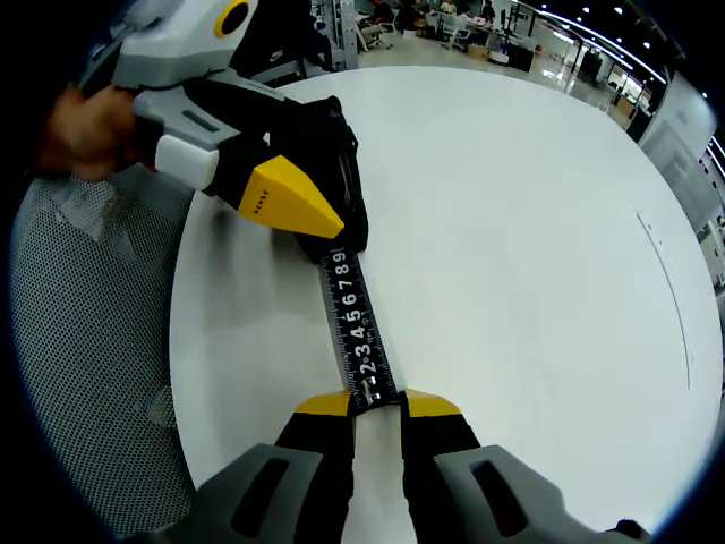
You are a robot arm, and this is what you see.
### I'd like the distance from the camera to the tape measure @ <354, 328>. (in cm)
About 12.8cm.

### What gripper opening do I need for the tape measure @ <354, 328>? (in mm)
About 25mm.

